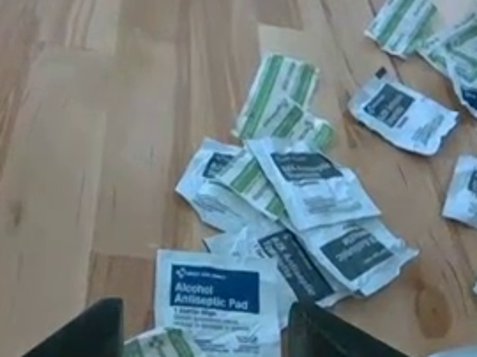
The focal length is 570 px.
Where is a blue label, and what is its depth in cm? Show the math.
Position in the image: (223, 290)
Edges: (172, 284), (258, 293)
Size in the image = sqrt((258 - 172)**2 + (293 - 284)**2) = 86 px
True size ~ 3.6 cm
Distance = focal length * true size / size in the image = 570 * 3.6 / 86 = 23.9 cm
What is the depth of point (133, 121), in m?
0.295
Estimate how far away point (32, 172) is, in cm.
26.3
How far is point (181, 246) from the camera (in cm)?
25.2
